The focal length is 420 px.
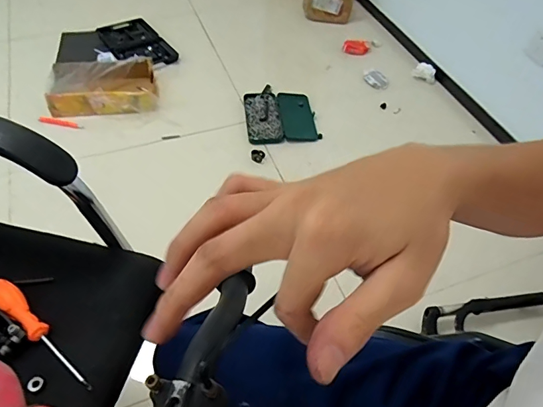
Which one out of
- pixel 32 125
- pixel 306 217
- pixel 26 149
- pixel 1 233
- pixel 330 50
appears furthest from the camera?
pixel 330 50

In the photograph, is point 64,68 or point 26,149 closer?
point 26,149

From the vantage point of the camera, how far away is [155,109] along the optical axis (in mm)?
1474

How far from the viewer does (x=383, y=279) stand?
184mm

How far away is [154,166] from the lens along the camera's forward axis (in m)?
1.289

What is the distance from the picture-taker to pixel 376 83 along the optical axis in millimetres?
1640

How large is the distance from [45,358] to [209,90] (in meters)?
1.219

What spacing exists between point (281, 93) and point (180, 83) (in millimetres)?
387

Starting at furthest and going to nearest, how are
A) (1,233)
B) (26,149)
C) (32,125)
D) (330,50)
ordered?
1. (330,50)
2. (32,125)
3. (1,233)
4. (26,149)

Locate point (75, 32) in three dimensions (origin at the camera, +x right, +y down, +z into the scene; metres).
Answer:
(-0.828, -0.723, 1.765)

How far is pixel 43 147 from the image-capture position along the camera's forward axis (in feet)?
1.650

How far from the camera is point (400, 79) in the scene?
5.490 ft

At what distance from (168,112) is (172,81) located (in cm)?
16.5

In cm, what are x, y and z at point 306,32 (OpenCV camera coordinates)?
(15.5, -75.6, 184.3)

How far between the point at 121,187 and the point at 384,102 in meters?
1.007

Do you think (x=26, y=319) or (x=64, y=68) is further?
(x=64, y=68)

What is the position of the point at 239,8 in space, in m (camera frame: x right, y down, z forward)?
(-0.149, -0.898, 1.924)

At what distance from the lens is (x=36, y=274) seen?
0.590m

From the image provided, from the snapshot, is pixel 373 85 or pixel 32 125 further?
pixel 373 85

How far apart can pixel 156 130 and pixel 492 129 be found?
1.178 m

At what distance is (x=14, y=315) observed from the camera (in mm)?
530

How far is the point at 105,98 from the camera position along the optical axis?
1434mm

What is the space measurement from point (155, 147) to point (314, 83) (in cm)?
66.8
